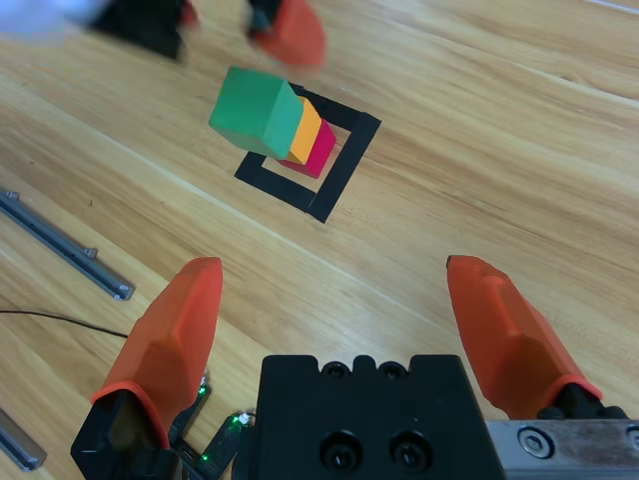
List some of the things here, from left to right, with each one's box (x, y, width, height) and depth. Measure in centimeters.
1. gray metal rail: [0, 191, 135, 110], 38.7 cm
2. green cube: [209, 67, 95, 92], 23.8 cm
3. black square frame: [235, 84, 146, 139], 34.5 cm
4. pink cube: [280, 119, 56, 59], 32.6 cm
5. orange cube: [287, 97, 34, 68], 28.9 cm
6. gray metal rail: [486, 420, 153, 60], 7.1 cm

